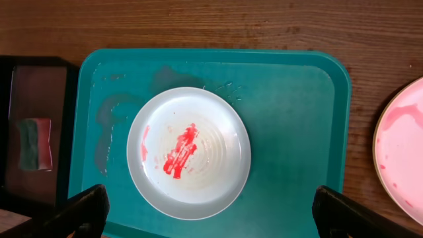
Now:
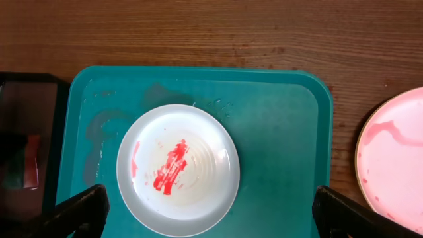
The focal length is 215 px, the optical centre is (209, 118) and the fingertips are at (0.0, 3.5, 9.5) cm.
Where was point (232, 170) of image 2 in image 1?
[243, 155]
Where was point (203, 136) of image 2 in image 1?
[213, 120]
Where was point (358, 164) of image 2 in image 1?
[376, 150]
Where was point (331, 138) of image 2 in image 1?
[347, 123]
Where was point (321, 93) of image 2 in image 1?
[339, 75]
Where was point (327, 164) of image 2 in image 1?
[343, 149]
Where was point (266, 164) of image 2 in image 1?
[278, 149]
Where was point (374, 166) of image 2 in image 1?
[393, 152]
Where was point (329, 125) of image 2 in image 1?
[346, 110]
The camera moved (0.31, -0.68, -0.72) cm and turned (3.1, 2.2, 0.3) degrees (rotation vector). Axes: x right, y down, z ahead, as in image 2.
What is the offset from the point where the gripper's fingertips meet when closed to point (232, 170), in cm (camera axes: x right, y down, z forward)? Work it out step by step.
Match in image 1: (243, 155)
Lens distortion: small
With the camera's turn undone = (243, 155) rotated by (-3.1, -2.2, -0.3) degrees = (235, 167)
Disparity in x = 235 - 232 = 3 px, too small to triangulate
Depth: about 30.1 cm
Right of the camera = (x - centre x) * depth / focal length = (232 - 209) * 30.1 / 215 = 3.2 cm
Down from the camera = (y - centre y) * depth / focal length = (170 - 118) * 30.1 / 215 = 7.3 cm
From the fingertips = (right, down, depth) - fingertips = (3.2, 7.3, 30.1) - (0.0, 3.5, 9.5) = (3.2, 3.8, 20.6) cm
Would the fingertips close on that exact spot? no
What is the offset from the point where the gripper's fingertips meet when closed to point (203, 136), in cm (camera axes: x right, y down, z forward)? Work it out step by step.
Match in image 1: (213, 120)
Lens distortion: small
With the camera's turn undone = (213, 120) rotated by (-3.1, -2.2, -0.3) degrees = (205, 132)
Disparity in y = 132 - 136 = -4 px, too small to triangulate
Depth: about 31.4 cm
Right of the camera = (x - centre x) * depth / focal length = (203 - 209) * 31.4 / 215 = -0.9 cm
Down from the camera = (y - centre y) * depth / focal length = (136 - 118) * 31.4 / 215 = 2.6 cm
From the fingertips = (right, down, depth) - fingertips = (-0.9, 2.6, 31.4) - (0.0, 3.5, 9.5) = (-0.9, -0.9, 21.9) cm
Would the fingertips close on that exact spot? no
